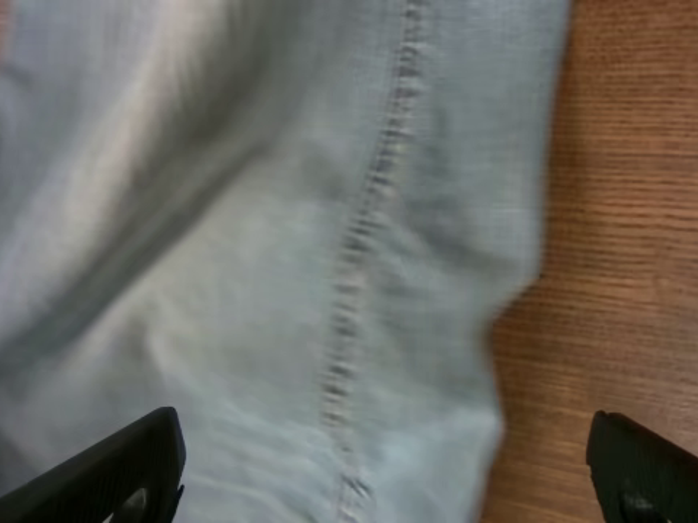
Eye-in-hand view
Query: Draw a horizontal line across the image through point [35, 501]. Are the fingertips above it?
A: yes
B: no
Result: A
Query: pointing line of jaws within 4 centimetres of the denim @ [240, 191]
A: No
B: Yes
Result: A
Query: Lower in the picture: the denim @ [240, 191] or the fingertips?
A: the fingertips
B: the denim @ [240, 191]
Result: A
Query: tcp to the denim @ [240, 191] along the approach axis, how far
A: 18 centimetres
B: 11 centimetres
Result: B
